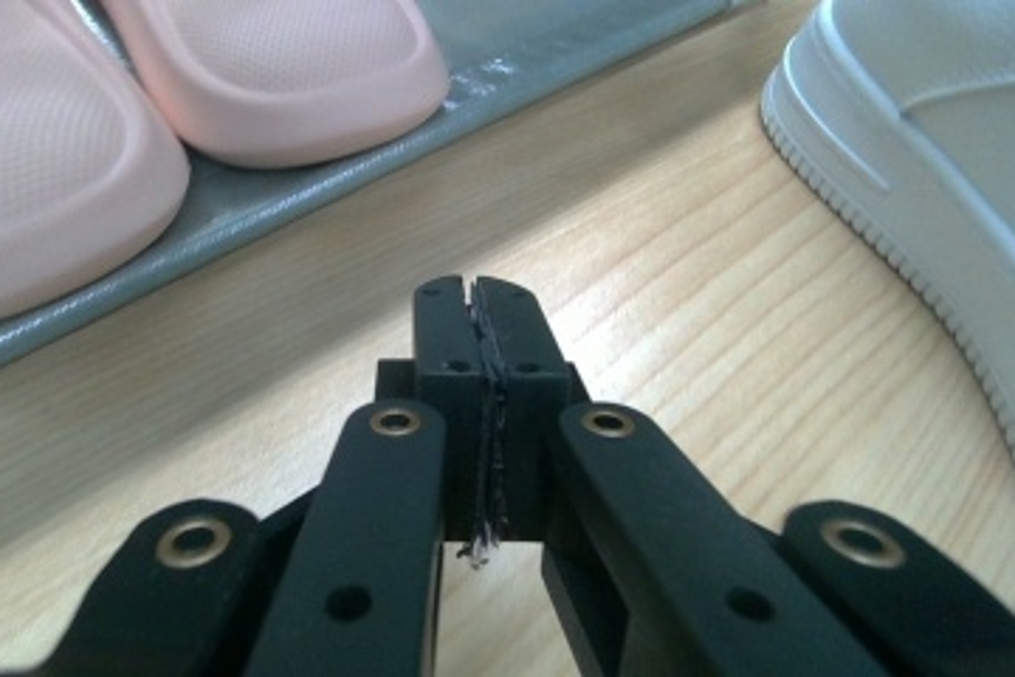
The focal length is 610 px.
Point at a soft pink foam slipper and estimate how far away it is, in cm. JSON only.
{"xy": [288, 80], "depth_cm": 16.6}
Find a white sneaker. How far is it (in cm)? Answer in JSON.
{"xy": [895, 91], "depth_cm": 17.4}
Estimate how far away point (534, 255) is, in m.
0.181
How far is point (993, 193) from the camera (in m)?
0.155
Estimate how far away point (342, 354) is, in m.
0.157
